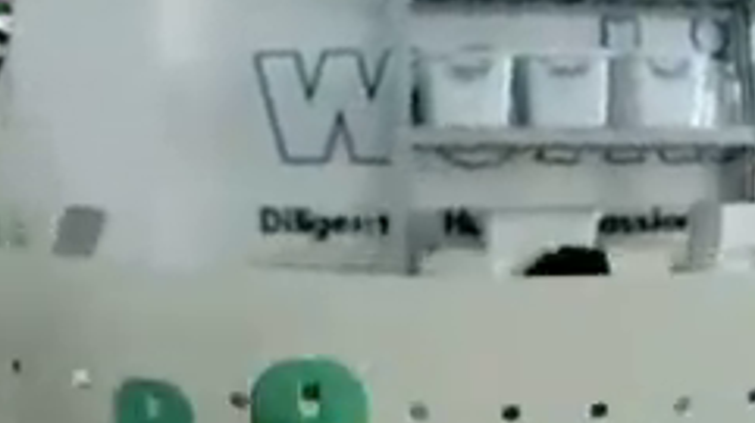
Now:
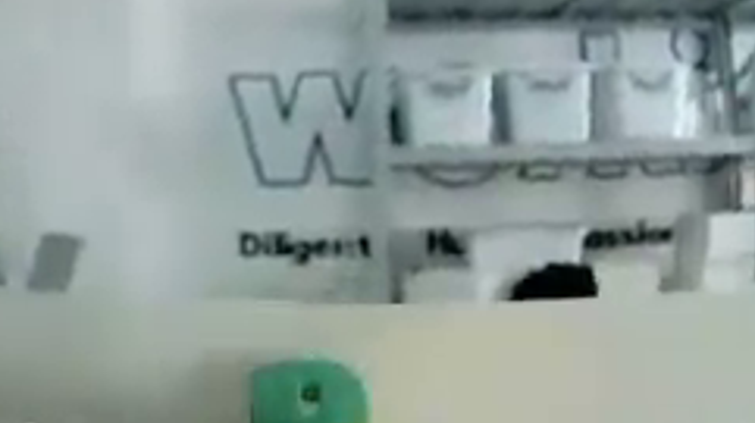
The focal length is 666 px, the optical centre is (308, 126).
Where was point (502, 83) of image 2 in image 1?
[522, 66]
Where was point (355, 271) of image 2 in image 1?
[373, 248]
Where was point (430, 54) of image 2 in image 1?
[453, 36]
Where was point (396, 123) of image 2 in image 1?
[417, 104]
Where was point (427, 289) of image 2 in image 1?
[442, 267]
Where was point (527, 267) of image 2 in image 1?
[541, 250]
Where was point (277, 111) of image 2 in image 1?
[300, 88]
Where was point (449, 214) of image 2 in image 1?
[467, 195]
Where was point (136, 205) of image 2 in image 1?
[159, 179]
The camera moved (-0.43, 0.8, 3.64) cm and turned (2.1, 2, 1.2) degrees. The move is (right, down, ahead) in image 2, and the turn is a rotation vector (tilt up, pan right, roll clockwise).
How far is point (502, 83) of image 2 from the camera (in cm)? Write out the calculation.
In image 1: (522, 66)
Lens distortion: too large to triangulate
Depth by eye ≈ 200.8 cm
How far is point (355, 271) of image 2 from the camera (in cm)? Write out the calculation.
In image 1: (373, 248)
Lens distortion: small
Without the rotation = (373, 248) rotated by (-2.1, -2, -1.2) degrees = (353, 272)
Disparity in x = 353 - 355 = -2 px, too small to triangulate
Depth by eye ≈ 257.1 cm
